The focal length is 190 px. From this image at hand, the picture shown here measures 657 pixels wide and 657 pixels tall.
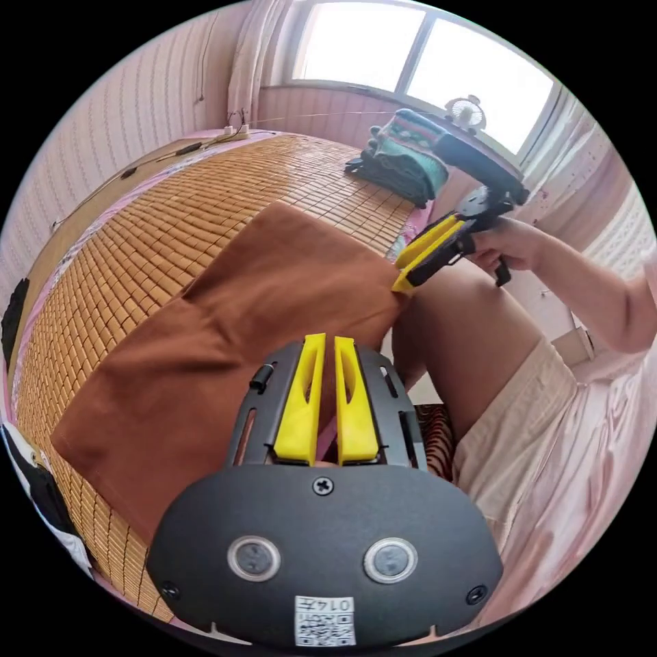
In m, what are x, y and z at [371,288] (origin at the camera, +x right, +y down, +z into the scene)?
(0.054, -0.060, 0.240)

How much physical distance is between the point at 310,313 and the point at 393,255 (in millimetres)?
238

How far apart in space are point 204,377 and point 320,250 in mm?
220

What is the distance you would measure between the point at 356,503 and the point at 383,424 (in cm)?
3.4

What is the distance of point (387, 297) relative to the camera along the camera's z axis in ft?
0.775

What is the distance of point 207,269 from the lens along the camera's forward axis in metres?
0.219

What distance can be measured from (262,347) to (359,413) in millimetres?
154

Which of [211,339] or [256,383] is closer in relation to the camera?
[256,383]

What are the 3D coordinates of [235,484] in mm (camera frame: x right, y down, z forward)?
(-28, 44, 43)

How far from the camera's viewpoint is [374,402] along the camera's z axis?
0.258 feet

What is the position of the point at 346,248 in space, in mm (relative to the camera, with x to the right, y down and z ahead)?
(25, -126, 266)

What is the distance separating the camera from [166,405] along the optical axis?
0.153 m

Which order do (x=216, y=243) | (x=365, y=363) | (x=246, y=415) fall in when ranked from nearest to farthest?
(x=246, y=415) → (x=365, y=363) → (x=216, y=243)

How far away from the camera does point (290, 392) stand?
0.271 feet

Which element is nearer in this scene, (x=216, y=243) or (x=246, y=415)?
(x=246, y=415)

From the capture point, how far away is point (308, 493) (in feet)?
0.142

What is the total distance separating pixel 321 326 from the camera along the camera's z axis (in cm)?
21.5

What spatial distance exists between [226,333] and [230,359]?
32 mm

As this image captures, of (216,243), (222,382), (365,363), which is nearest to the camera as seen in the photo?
(365,363)

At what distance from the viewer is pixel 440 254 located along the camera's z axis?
168mm

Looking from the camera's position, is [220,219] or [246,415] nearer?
[246,415]

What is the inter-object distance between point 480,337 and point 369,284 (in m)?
0.164

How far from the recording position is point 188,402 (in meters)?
0.162
